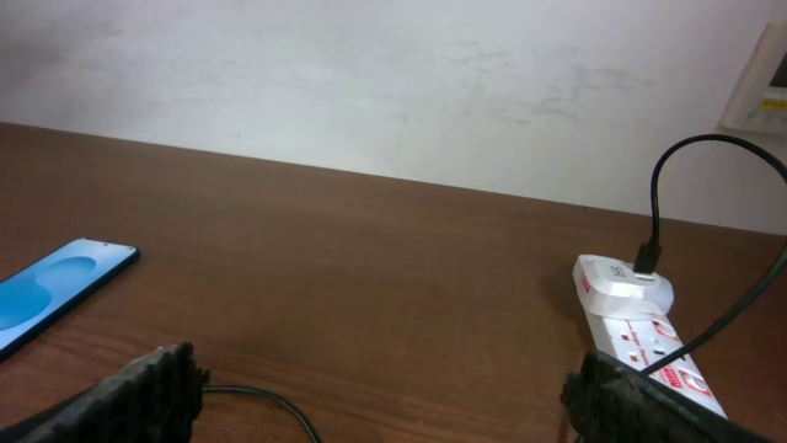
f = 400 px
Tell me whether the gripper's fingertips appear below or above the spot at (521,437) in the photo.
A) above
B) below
A
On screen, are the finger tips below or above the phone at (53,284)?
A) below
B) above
A
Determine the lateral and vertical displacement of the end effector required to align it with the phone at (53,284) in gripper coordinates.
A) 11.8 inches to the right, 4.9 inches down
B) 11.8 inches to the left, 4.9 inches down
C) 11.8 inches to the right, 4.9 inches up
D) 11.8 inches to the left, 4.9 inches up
B
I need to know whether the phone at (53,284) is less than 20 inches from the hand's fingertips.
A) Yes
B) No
A
